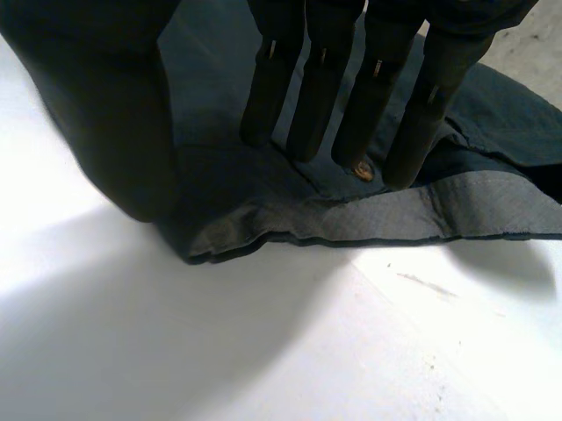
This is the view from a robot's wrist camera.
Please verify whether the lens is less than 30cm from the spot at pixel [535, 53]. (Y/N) N
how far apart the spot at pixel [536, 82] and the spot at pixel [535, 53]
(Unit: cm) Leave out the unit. 4.4
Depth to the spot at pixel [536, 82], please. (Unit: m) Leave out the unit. 0.535
